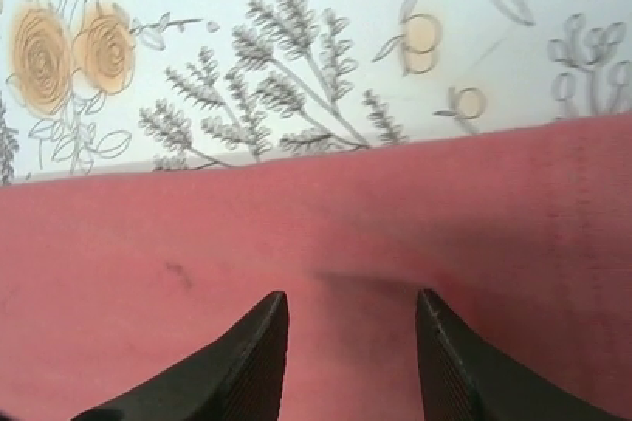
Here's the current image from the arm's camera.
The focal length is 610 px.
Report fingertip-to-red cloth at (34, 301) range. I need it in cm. About 17.2 cm
